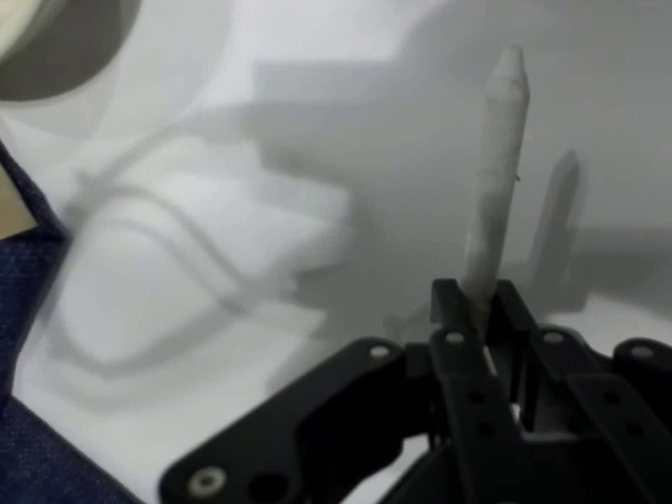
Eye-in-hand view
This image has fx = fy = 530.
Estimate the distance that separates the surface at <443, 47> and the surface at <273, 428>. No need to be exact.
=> The distance is about 17 centimetres.
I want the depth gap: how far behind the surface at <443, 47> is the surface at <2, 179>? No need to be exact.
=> 3 centimetres more distance.
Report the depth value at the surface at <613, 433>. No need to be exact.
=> Roughly 8 centimetres.
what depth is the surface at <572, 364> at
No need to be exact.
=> Roughly 11 centimetres from the viewpoint.
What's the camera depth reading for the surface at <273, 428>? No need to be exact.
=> I'd say 10 centimetres.
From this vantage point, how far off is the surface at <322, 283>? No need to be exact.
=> 25 centimetres, roughly.
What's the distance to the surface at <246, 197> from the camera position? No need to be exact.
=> It's about 24 centimetres away.
